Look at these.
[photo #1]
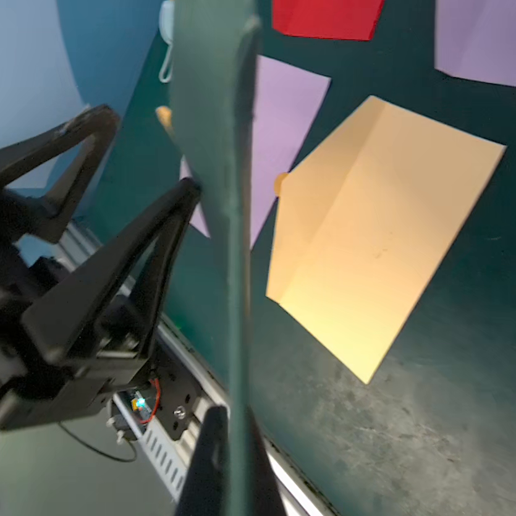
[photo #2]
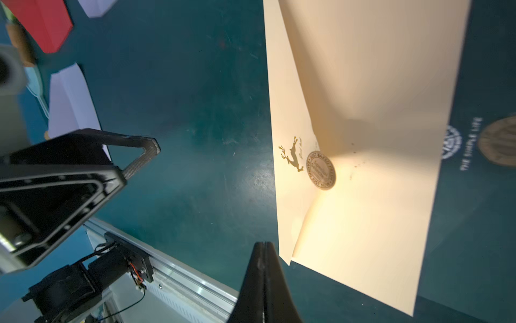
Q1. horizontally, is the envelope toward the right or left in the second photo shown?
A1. right

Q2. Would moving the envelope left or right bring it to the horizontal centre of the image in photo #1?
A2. left

